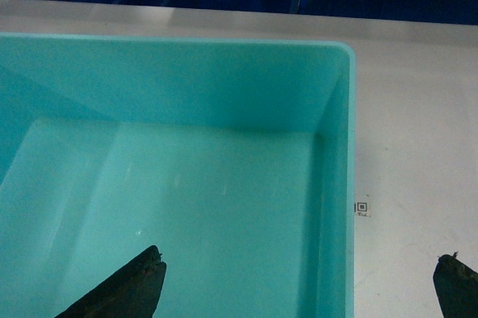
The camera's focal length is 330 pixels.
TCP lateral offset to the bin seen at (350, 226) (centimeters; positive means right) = +3.1
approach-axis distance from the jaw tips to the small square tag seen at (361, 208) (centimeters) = 14.8
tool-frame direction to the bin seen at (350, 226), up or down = down
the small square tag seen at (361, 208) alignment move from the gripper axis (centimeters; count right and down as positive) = (+6.5, +8.3)
